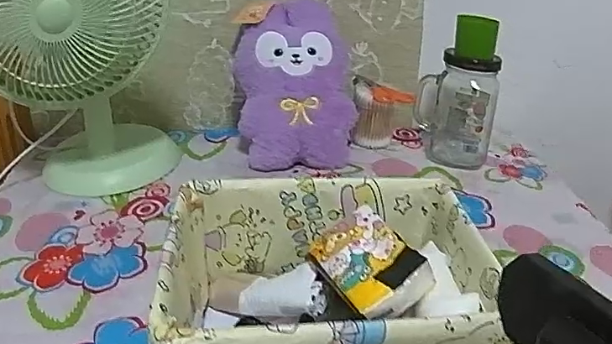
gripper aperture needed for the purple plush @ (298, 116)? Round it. approx. 12 centimetres
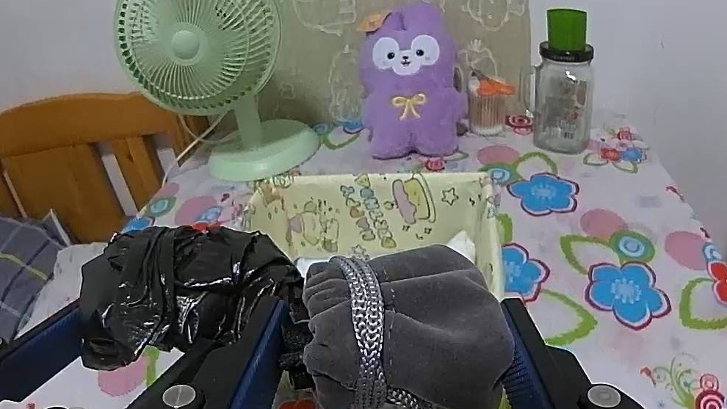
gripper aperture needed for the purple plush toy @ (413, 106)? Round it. approx. 12 centimetres
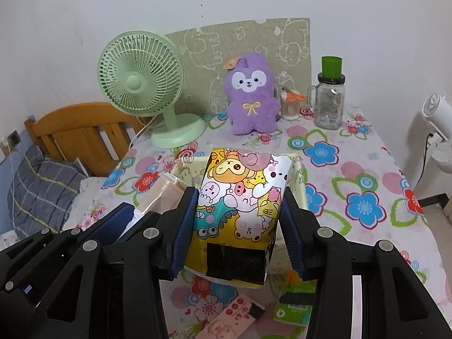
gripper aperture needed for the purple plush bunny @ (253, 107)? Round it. approx. 12 centimetres
